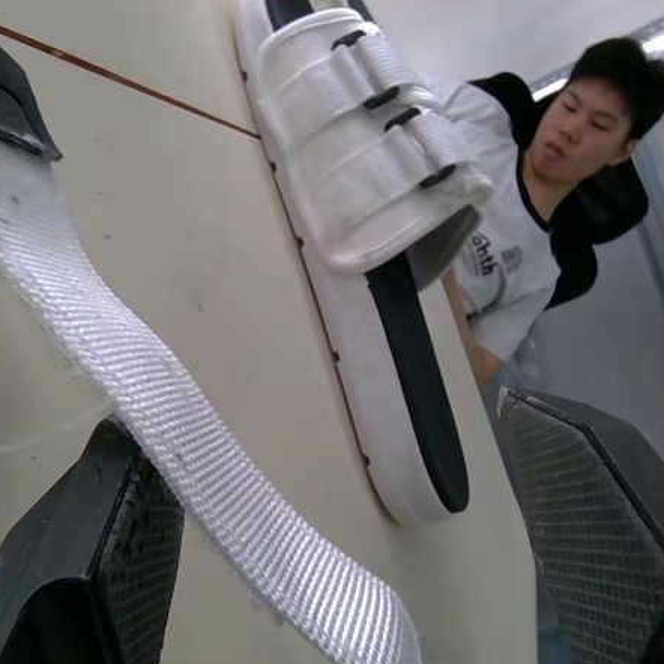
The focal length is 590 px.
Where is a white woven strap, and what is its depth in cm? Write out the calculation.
Pixel: (370, 68)
Endpoints: (269, 116), (406, 60)
Size in the image = sqrt((406 - 269)^2 + (116 - 60)^2) = 148 px
Physical size ≈ 6.2 cm
Distance = focal length * physical size / size in the image = 590 * 6.2 / 148 = 24.7 cm
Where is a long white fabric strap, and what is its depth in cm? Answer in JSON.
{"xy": [340, 604], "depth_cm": 7.6}
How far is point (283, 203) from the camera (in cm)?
25.3
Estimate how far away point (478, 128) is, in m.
1.027
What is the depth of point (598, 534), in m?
0.071
